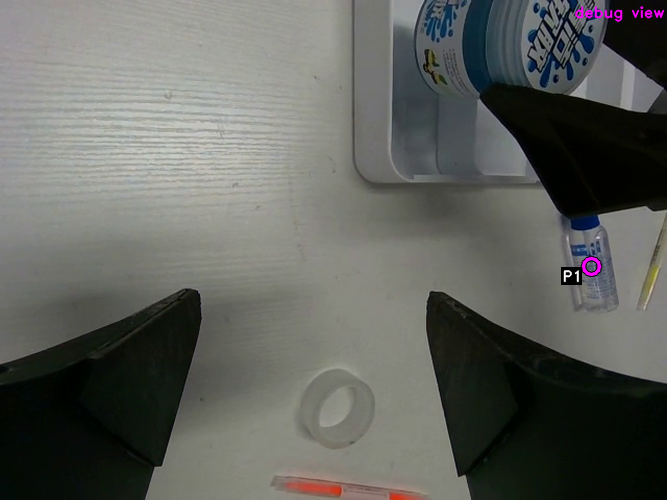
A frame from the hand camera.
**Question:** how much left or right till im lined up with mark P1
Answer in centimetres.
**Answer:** 25.8 centimetres to the right.

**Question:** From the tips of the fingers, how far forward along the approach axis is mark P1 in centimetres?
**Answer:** 15.6 centimetres.

